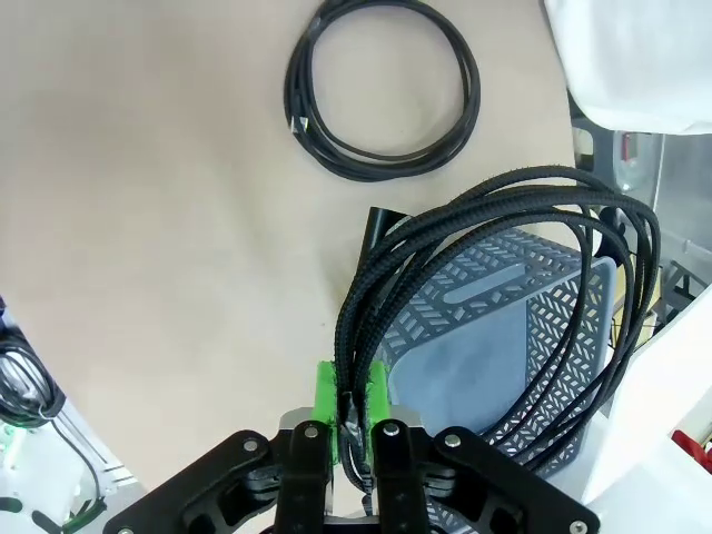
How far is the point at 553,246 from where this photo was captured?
329 millimetres

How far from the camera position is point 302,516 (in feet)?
0.238

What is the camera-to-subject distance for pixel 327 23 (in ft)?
0.861

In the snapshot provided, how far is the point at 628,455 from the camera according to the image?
33.80 inches

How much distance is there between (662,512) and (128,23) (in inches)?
82.51

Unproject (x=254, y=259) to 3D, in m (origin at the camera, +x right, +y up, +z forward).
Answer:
(-0.084, 0.014, 0.330)

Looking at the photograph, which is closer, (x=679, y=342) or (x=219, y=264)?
(x=219, y=264)

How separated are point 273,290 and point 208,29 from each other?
0.734 ft

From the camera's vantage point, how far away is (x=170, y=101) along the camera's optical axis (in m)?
0.261

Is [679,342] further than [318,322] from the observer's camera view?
Yes

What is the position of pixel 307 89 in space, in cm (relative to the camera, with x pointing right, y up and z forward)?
(-3.5, 14.0, 27.8)

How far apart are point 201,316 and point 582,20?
450 mm

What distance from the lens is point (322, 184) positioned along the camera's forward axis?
32.3 centimetres

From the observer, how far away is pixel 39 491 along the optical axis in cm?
39.2

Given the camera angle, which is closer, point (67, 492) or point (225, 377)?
point (225, 377)

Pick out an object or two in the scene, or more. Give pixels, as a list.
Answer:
- braided cable (445, 217)

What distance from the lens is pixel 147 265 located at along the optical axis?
0.994ft

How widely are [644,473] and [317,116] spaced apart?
192.4 cm
